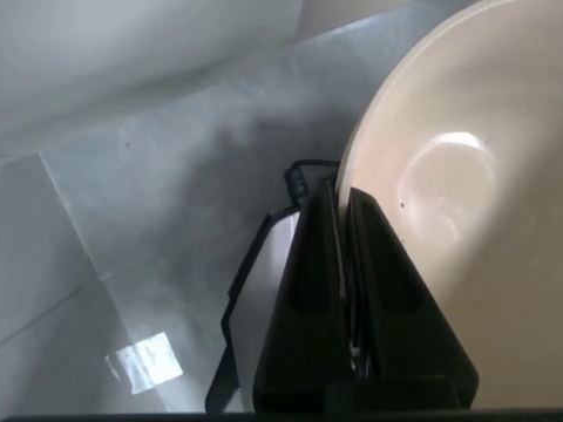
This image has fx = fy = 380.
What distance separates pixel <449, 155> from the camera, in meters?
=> Around 0.170 m.
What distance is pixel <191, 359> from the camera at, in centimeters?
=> Around 76.5 cm.
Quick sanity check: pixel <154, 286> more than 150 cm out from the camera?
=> No.
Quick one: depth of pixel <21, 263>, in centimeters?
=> Around 52.9 cm.
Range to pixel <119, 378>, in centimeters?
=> Around 70.6 cm.
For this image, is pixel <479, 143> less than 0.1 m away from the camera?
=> No.
